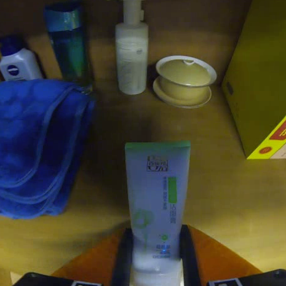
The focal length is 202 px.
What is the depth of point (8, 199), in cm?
15.5
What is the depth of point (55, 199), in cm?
17.7
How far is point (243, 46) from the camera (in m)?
0.219
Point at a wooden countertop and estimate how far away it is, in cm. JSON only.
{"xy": [249, 194], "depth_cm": 21.7}
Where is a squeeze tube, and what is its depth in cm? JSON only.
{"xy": [157, 201], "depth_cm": 12.3}
